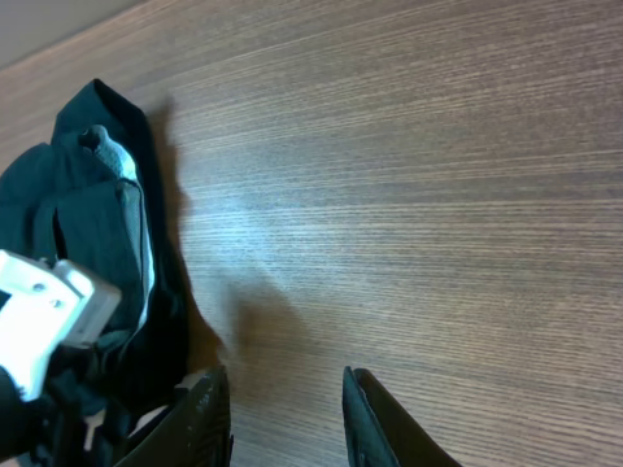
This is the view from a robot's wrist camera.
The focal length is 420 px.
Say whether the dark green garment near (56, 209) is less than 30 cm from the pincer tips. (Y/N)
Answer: N
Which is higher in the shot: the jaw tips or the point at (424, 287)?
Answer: the point at (424, 287)
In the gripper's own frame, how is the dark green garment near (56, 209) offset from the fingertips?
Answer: left by 22.9 cm; down by 7.4 cm; forward by 29.7 cm
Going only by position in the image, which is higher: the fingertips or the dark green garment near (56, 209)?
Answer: the dark green garment near (56, 209)
